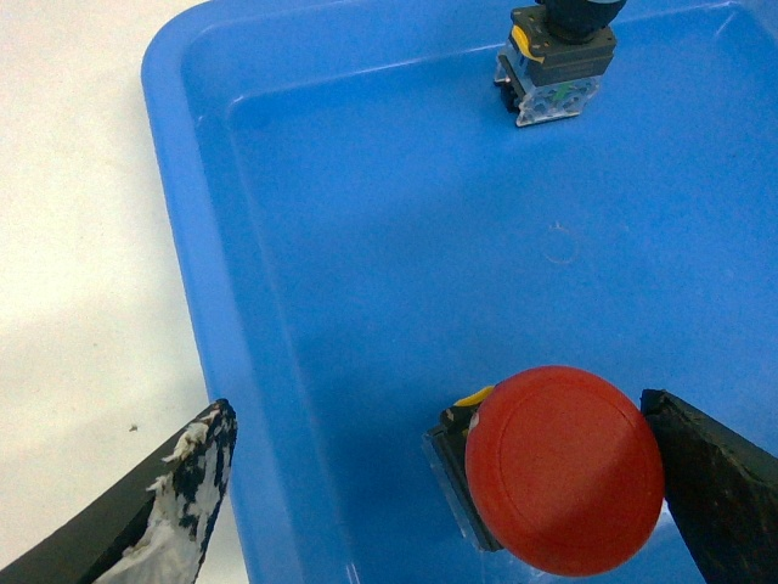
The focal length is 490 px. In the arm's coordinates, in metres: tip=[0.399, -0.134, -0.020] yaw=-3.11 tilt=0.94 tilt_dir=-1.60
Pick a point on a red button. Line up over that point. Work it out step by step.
Red button: at (565, 469)
Spot straight below the gripper: (414, 454)
Gap right in the picture ≈ 0.021 m
Gap up in the picture ≈ -0.011 m
Picture right, in the arm's axes = (cos(yaw), sin(yaw)) = (cos(-3.11), sin(-3.11)) = (-1.000, -0.032)
Picture up, in the arm's axes = (-sin(yaw), cos(yaw)) = (0.032, -1.000)
Move = gap right · picture right + gap up · picture up = 0.021 · (-1.000, -0.032) + (-0.011) · (0.032, -1.000) = (-0.021, 0.010) m
New position = tip + move = (0.399, -0.134) + (-0.021, 0.010) = (0.378, -0.124) m
Distance to move = √((-0.021)² + 0.010²) = 0.023 m
Lined up before the move (within 0.02 m)? 0.023 ≥ 0.02, so no
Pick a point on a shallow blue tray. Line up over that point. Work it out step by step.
Shallow blue tray: at (365, 243)
Spot straight below the gripper: (414, 454)
Gap right in the picture ≈ -0.017 m
Gap up in the picture ≈ 0.078 m
Picture right, in the arm's axes = (cos(yaw), sin(yaw)) = (cos(-3.11), sin(-3.11)) = (-1.000, -0.032)
Picture up, in the arm's axes = (-sin(yaw), cos(yaw)) = (0.032, -1.000)
Move = gap right · picture right + gap up · picture up = -0.017 · (-1.000, -0.032) + 0.078 · (0.032, -1.000) = (0.019, -0.077) m
New position = tip + move = (0.399, -0.134) + (0.019, -0.077) = (0.418, -0.211) m
Distance to move = √(0.019² + (-0.077)²) = 0.079 m
Lined up before the move (within 0.02 m)? 0.079 ≥ 0.02, so no
